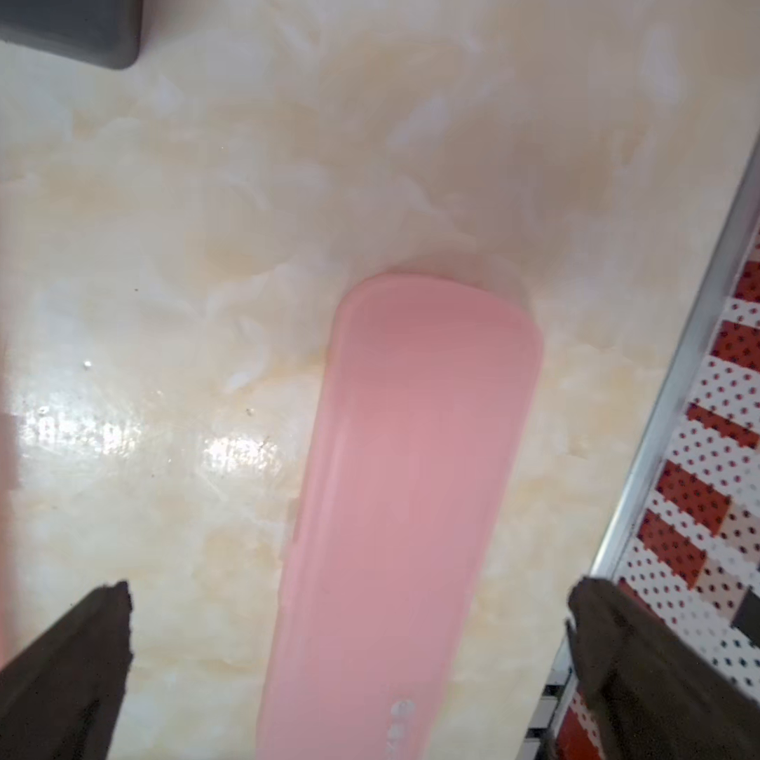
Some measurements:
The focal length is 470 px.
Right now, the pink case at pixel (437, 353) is 10 centimetres from the gripper tips.
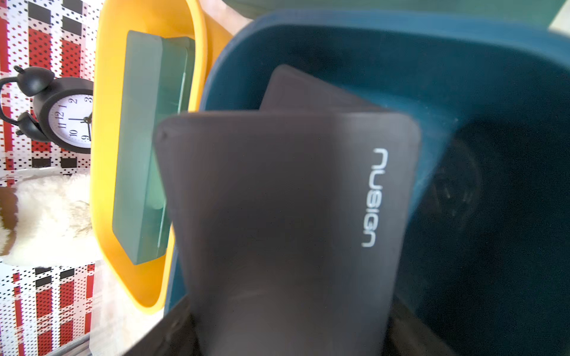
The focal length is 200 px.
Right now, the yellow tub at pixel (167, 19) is 23 centimetres from the gripper tips.
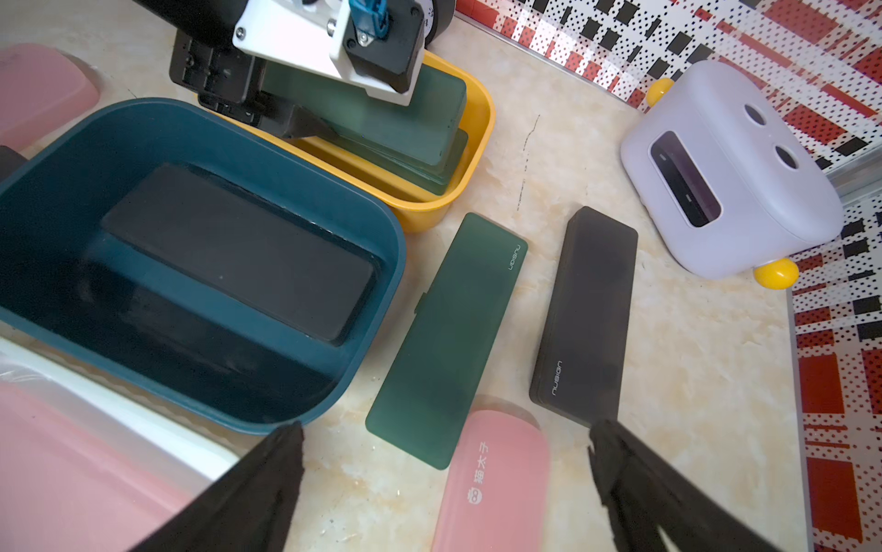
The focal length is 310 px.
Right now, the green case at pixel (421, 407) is 15 centimetres from the gripper tips.
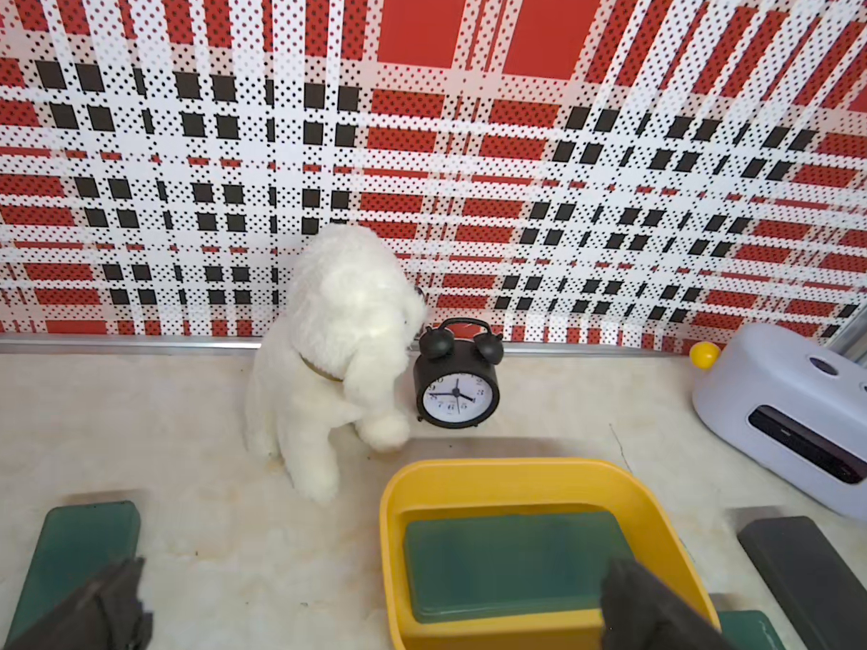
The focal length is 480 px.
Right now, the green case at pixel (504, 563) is 35 centimetres from the gripper tips.
